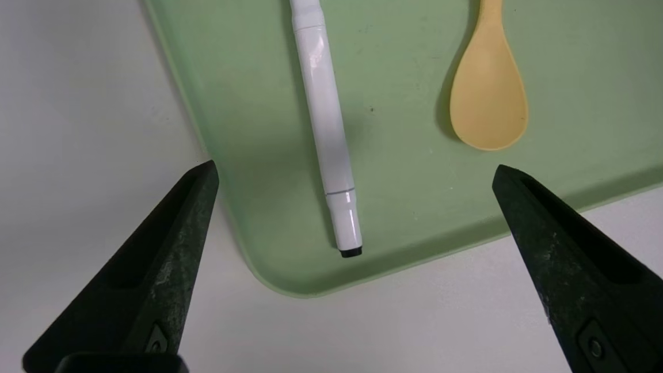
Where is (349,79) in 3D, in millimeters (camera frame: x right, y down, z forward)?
(9, -55, 192)

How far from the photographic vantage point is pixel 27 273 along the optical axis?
20.2cm

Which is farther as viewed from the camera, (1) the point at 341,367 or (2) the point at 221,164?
(1) the point at 341,367

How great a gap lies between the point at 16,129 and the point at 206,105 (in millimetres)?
99

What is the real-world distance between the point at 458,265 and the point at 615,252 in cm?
13.8

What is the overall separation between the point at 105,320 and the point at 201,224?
0.042m

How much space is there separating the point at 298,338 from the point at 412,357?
71mm

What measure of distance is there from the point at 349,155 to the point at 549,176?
11.4cm

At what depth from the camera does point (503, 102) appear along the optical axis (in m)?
0.193

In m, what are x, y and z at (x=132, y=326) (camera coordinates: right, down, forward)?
(-0.035, 0.025, 0.065)

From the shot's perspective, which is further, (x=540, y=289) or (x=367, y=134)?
(x=367, y=134)

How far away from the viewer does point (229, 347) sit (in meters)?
0.217

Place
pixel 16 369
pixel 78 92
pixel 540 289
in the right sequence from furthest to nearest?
pixel 16 369 > pixel 78 92 > pixel 540 289

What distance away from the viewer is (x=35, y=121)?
18.7cm

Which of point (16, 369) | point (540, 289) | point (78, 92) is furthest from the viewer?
point (16, 369)

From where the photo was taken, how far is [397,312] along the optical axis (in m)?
0.219

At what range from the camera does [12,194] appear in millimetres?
193

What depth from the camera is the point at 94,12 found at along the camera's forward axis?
0.180 m

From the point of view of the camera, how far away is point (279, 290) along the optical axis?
8.03 inches

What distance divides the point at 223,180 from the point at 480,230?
144 mm

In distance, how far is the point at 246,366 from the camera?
0.721 ft

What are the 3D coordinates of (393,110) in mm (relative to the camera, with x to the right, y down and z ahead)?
(33, -40, 196)

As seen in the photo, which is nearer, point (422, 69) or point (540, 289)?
point (540, 289)
